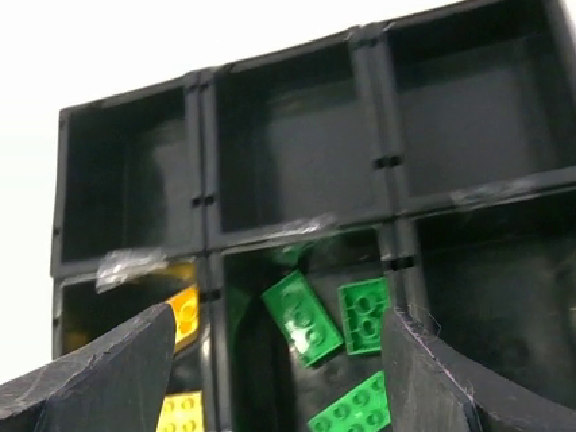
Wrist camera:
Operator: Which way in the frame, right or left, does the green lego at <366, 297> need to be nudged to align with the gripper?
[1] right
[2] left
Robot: 2
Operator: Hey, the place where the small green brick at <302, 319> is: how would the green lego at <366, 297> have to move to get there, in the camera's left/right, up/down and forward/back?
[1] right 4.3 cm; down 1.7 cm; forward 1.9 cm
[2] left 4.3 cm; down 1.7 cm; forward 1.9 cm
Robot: 2
